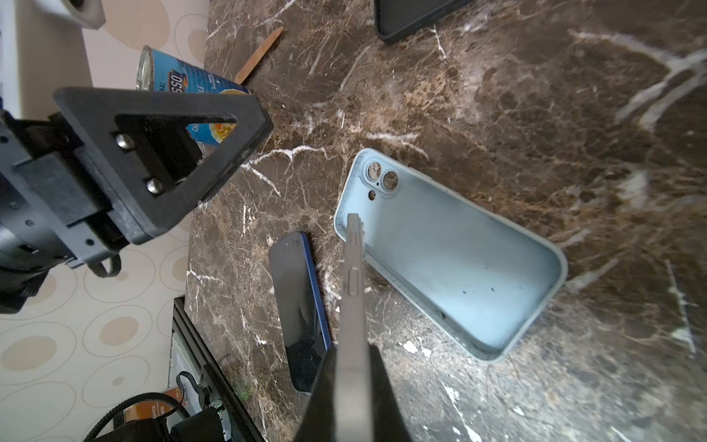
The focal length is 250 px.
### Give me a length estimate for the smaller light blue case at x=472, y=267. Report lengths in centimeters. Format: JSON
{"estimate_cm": 15.4}

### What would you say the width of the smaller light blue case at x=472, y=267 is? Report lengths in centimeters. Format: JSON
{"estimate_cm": 7.6}

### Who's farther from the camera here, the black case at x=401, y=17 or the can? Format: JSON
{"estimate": "can"}

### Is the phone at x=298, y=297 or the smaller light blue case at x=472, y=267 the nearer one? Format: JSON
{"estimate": "smaller light blue case"}

